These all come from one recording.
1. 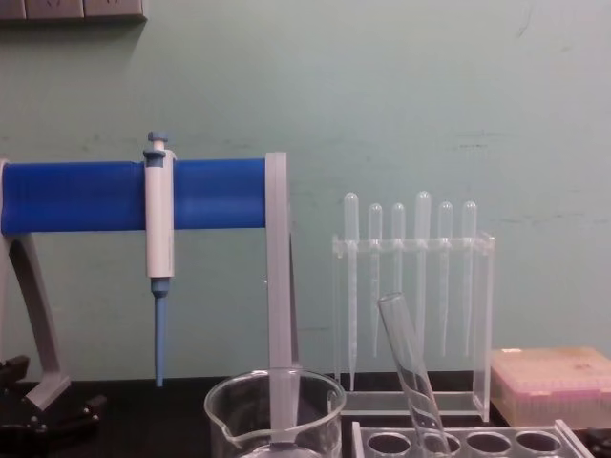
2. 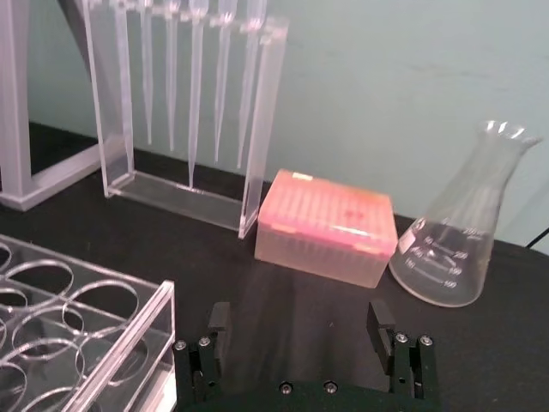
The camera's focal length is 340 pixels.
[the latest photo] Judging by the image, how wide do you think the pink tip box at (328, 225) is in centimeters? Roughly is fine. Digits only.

12

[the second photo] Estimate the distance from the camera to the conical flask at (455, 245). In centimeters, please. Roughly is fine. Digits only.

27

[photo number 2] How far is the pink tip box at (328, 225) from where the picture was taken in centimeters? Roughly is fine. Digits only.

28

